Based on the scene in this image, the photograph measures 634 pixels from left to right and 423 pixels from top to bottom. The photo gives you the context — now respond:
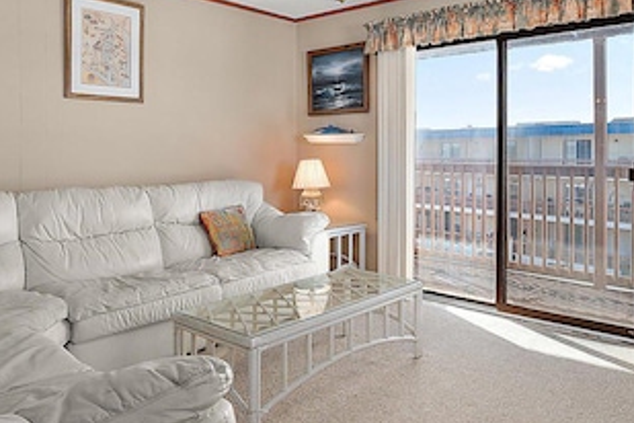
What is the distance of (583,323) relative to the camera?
3.66 metres

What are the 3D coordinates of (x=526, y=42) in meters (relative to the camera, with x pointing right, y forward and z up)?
(1.52, 3.79, 1.24)

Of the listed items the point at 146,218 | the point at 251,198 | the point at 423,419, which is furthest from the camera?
the point at 251,198

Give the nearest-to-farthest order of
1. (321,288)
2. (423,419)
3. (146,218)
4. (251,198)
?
(423,419), (321,288), (146,218), (251,198)

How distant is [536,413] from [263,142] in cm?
321

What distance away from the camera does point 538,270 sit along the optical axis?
4.22m

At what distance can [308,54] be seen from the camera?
501 centimetres

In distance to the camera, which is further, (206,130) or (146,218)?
(206,130)

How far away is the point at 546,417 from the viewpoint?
2.52 metres

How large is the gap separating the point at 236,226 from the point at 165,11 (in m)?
1.76

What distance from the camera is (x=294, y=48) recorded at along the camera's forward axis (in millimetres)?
5124

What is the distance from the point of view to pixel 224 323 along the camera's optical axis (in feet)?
8.12

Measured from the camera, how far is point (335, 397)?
8.91 ft

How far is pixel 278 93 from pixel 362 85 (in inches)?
33.7

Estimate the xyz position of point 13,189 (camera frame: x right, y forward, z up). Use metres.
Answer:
(-1.92, 3.46, 0.16)

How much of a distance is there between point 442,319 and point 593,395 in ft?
4.30

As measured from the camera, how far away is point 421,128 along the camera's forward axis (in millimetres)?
4620

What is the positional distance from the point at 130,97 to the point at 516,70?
2.85 m

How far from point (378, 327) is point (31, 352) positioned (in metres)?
2.21

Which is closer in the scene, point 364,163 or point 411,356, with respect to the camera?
point 411,356

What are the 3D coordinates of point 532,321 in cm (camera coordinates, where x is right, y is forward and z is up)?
(152, 388, -75)

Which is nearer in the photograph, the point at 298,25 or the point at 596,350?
the point at 596,350

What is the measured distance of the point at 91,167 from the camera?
12.5 feet
